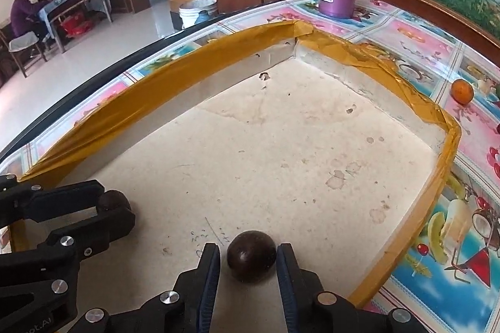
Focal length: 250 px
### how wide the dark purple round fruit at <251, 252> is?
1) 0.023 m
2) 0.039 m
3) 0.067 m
1

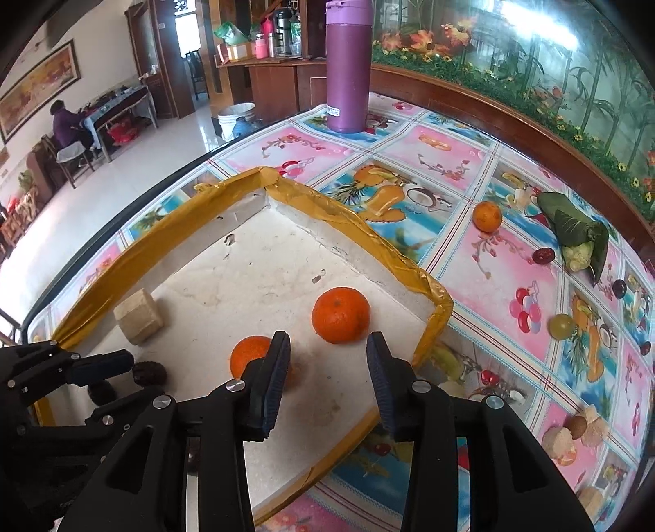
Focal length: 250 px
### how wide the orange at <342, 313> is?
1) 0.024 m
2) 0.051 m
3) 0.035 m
3

